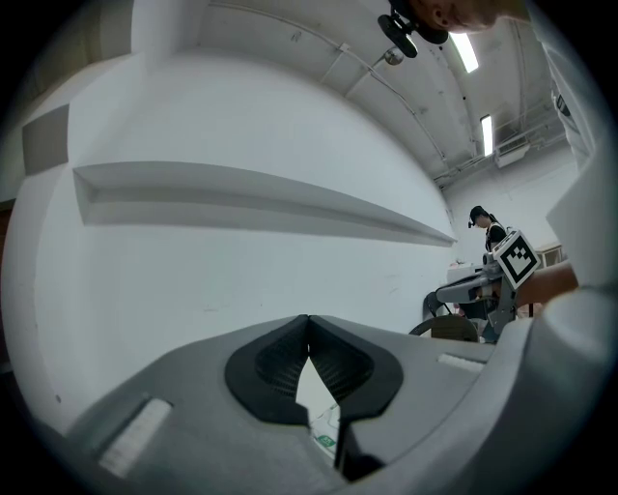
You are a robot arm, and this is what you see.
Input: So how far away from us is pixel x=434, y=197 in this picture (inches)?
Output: 83.9 inches.
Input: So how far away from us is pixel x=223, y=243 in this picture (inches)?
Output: 19.4 inches.
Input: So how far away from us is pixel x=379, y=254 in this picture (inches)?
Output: 37.4 inches.
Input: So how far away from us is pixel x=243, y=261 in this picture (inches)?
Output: 20.3 inches.
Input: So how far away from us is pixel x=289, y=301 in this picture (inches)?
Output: 22.2 inches.
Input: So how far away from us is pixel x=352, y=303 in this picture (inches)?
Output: 28.6 inches.
